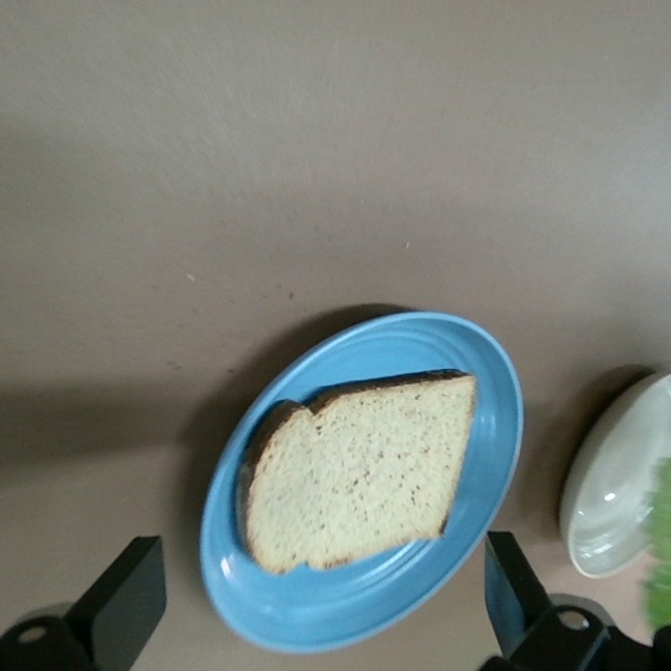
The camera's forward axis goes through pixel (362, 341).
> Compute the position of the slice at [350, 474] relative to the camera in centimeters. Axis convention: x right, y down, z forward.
(-0.6, 6.9, 28.3)
